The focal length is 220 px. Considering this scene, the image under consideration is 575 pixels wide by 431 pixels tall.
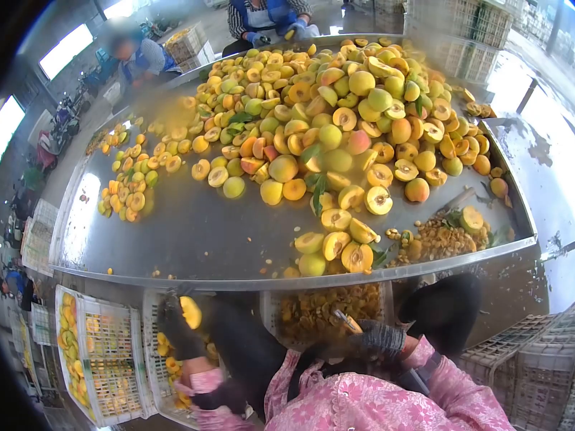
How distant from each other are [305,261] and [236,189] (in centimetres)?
26.9

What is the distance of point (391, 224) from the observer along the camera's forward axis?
452 millimetres

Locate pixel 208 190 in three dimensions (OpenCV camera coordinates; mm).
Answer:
(-236, -75, 632)

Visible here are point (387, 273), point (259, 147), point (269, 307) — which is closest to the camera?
point (387, 273)

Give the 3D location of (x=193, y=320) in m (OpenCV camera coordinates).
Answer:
(-0.167, 0.178, 0.327)

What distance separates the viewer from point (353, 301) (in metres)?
0.593

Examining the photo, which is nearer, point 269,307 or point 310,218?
point 310,218

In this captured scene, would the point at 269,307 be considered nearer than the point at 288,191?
No

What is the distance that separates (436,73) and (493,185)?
46.8 centimetres

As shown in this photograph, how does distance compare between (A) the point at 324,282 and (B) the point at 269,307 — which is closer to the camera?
(A) the point at 324,282

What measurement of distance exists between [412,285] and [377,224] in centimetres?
41.1

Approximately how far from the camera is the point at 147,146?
876 millimetres

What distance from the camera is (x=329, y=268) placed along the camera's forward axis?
0.441 m

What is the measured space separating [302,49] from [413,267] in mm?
1109

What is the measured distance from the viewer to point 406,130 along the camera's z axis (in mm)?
442

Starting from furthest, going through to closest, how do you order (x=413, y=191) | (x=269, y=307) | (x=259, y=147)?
(x=269, y=307) → (x=259, y=147) → (x=413, y=191)

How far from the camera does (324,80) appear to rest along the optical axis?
1.542ft

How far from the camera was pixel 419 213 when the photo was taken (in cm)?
44.6

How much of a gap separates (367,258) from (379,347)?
173 mm

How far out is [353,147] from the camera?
1.475ft

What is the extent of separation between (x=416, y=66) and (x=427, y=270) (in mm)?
588

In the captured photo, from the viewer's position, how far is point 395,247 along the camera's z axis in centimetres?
42.6

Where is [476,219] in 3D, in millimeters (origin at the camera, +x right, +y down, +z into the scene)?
(409, 7, 355)
